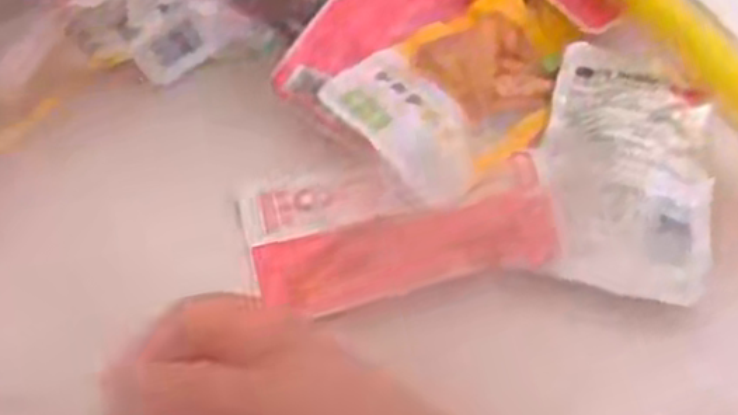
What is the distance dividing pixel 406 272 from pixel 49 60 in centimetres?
19.9

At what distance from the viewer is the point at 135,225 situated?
0.46 metres

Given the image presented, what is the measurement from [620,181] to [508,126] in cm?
5.7

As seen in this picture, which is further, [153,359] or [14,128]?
[14,128]

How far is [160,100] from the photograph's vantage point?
49.2 cm

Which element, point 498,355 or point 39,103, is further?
point 39,103

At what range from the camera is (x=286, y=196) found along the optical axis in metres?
0.46

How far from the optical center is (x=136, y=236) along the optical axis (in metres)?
0.45

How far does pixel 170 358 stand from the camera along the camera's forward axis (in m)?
0.31

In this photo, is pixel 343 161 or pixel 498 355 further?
pixel 343 161

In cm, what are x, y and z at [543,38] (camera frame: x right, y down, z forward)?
(8.8, -8.6, 52.6)

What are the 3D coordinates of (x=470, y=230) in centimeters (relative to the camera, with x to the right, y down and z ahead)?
(4.4, 1.0, 46.1)

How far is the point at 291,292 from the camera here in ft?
1.42

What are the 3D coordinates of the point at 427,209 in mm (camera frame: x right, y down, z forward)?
(25, 1, 462)

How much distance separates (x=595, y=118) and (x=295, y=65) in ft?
0.47

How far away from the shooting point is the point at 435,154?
0.47 meters

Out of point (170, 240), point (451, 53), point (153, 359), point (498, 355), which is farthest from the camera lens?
point (451, 53)

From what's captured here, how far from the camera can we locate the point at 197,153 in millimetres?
479

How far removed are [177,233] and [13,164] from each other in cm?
8.4

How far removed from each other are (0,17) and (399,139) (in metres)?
0.20

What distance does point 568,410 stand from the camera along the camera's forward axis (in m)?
0.41

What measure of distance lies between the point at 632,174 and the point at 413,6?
0.13 meters

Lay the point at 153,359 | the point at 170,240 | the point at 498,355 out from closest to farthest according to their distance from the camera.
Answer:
the point at 153,359, the point at 498,355, the point at 170,240
